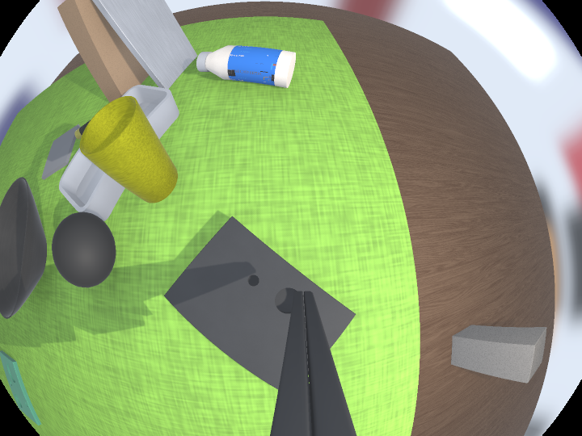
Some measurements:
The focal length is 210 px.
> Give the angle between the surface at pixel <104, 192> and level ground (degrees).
About 90 degrees
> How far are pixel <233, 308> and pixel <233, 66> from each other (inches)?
About 10.1 in
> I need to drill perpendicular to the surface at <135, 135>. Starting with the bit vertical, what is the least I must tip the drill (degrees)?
About 90 degrees
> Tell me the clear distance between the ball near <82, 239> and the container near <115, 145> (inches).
About 1.5 in
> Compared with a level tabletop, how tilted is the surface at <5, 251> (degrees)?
About 50 degrees
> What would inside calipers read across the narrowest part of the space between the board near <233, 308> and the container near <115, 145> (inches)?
About 2.6 in
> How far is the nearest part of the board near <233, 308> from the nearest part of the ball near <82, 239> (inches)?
About 2.2 in
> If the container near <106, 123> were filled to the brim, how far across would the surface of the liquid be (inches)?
About 2.0 in
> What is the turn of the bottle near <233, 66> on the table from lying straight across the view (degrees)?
About 13 degrees
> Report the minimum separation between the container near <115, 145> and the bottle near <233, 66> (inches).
About 5.0 in
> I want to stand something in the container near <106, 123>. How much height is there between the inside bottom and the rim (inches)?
About 3.4 in
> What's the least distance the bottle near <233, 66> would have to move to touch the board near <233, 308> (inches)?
About 6.7 in
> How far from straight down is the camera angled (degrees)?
About 18 degrees
